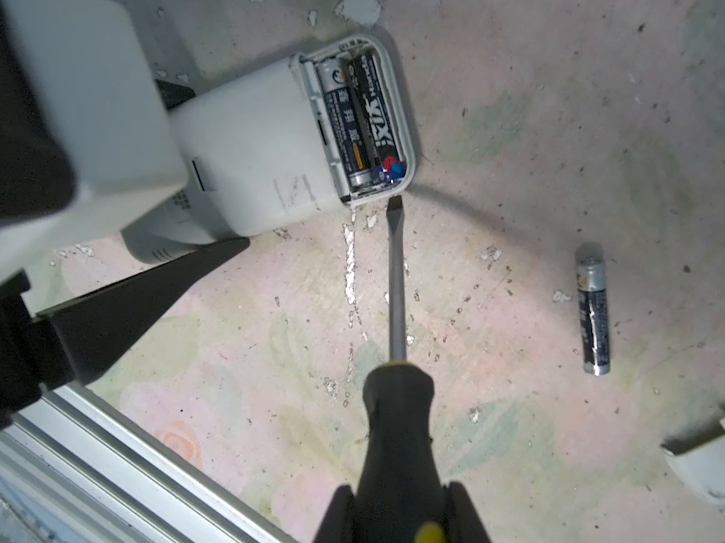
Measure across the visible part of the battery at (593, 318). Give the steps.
Real size ~ 4.4 cm
Endpoints: (590, 257), (597, 375)
Size in pixels = sqrt((597 - 590)**2 + (375 - 257)**2) = 118 px
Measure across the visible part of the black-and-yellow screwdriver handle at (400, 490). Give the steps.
Real size ~ 1.7 cm
Endpoints: (357, 488), (443, 493)
Size in pixels = sqrt((443 - 357)**2 + (493 - 488)**2) = 86 px
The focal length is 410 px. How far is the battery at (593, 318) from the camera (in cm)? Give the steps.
Distance = focal length * real size / size in pixels = 410 * 4.4 / 118 = 15.3 cm
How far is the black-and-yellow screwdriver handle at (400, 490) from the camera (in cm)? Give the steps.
Distance = focal length * real size / size in pixels = 410 * 1.7 / 86 = 8.1 cm
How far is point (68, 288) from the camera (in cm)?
21.5
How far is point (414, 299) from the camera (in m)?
0.179
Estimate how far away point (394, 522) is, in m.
0.076
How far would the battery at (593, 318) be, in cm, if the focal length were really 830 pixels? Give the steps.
Distance = focal length * real size / size in pixels = 830 * 4.4 / 118 = 30.9 cm
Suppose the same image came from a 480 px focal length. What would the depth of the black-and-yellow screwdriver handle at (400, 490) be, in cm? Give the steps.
Distance = focal length * real size / size in pixels = 480 * 1.7 / 86 = 9.5 cm
